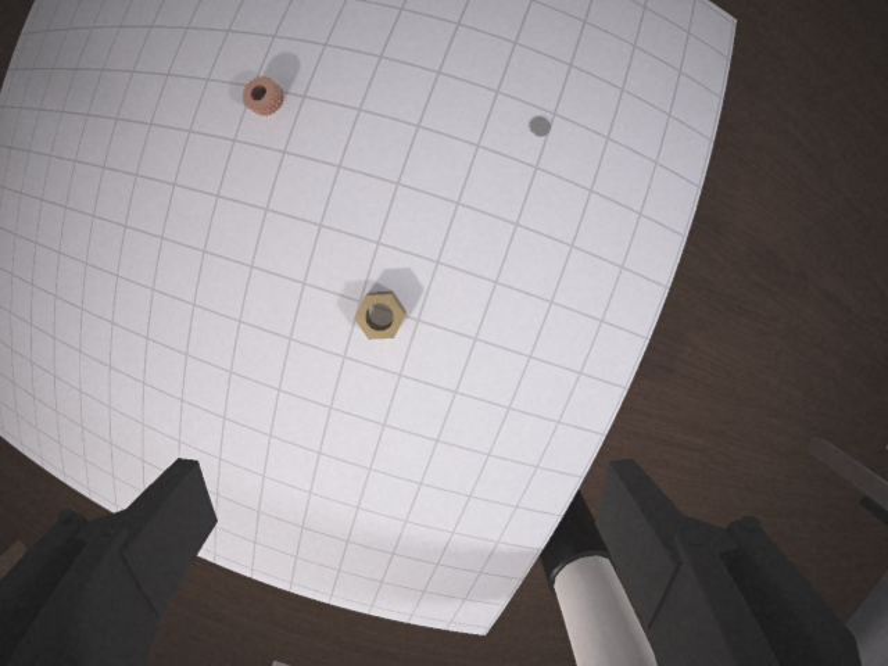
(1) fingertips—the coin distance (cm)?
Solution: Approximately 34.1 cm
(2) Is the gear still farther away than 12 cm along the line the tool tip is pointing?
Solution: Yep
(3) What direction, left or right, puts the gripper in line with the gear?
Solution: Left
(4) The spot at pixel <375, 537> — how much sideways and how much up or down to line up (cm)?
Solution: Left 5.9 cm and down 27.3 cm
(5) Distance, please: fingertips to the nut. [cm]
Solution: Approximately 27.1 cm
(6) Compared with the jaws, is the spot at pixel <437, 283> on the left or the right?
Solution: Right
(7) How far do the fingertips need to slide left or right to match up with the spot at pixel <636, 61> (cm)?
Solution: Right 20.6 cm
